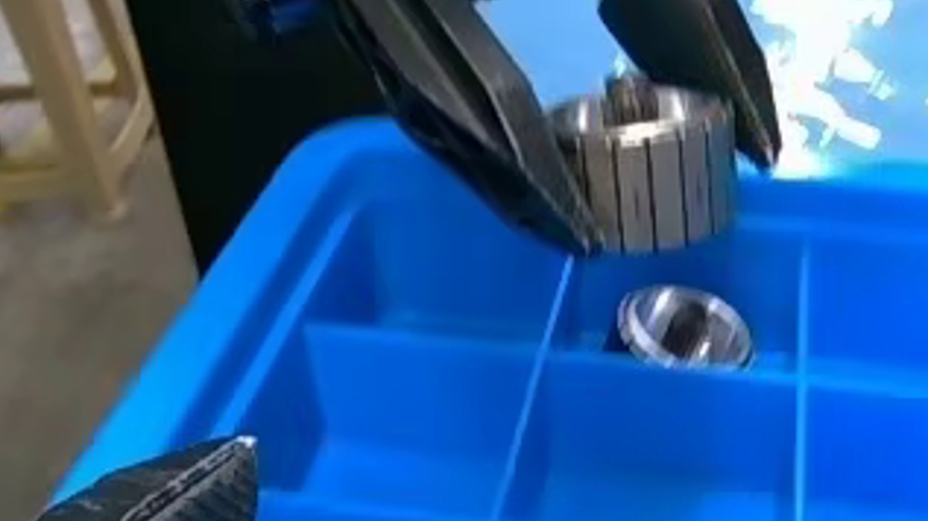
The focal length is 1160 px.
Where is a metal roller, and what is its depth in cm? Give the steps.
Location: (648, 147)
Edges: (623, 80), (693, 241)
Size in pixels = √((693 − 623)² + (241 − 80)²) = 176 px
Real size ≈ 3.1 cm
Depth = focal length × real size ÷ size in pixels = 1160 × 3.1 ÷ 176 = 20.4 cm
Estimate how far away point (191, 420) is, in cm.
21.6
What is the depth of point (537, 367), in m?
0.240
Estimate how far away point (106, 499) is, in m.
0.081
